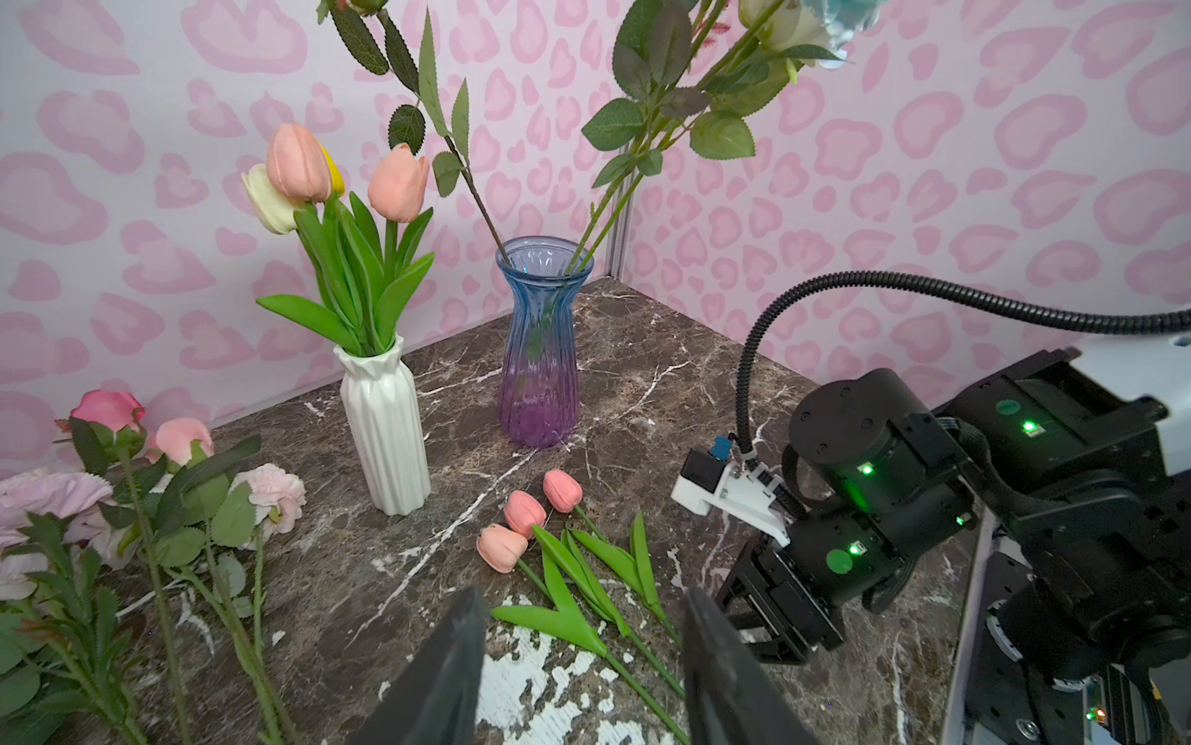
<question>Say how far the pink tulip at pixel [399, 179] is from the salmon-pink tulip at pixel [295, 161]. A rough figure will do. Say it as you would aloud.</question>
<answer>Sixty-five millimetres.</answer>
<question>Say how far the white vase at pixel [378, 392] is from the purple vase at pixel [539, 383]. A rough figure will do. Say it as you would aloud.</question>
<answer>One hundred seventy-four millimetres.</answer>
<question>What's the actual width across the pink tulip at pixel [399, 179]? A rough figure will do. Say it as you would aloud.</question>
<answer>Thirty-two millimetres.</answer>
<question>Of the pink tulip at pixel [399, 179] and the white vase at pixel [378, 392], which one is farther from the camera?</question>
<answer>The white vase.</answer>
